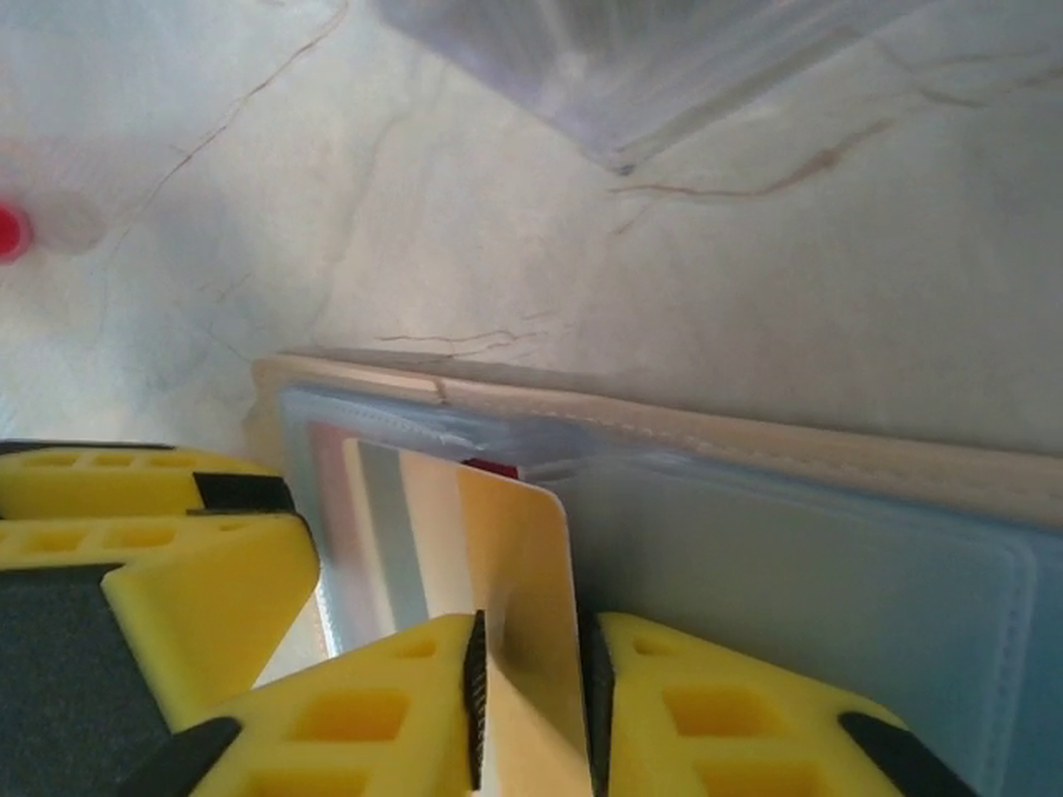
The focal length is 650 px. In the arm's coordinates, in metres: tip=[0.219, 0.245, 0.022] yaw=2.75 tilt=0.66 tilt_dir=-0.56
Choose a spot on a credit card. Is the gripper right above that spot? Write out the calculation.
Credit card: at (515, 565)
Where the gripper would land: (538, 642)
Error right in the picture ≈ -0.006 m
Error up in the picture ≈ 0.011 m
Picture right, in the arm's axes = (cos(yaw), sin(yaw)) = (cos(2.75), sin(2.75)) = (-0.924, 0.382)
Picture up, in the arm's axes = (-sin(yaw), cos(yaw)) = (-0.382, -0.924)
Move = error right × picture right + error up × picture up = -0.006 × (-0.924, 0.382) + 0.011 × (-0.382, -0.924) = (0.001, -0.012) m
Target = tip + move = (0.219, 0.245) + (0.001, -0.012) = (0.220, 0.233) m
Distance to move = √(0.001² + (-0.012)²) = 0.012 m
Lined up (within 0.02 m)? 0.012 < 0.02, so yes
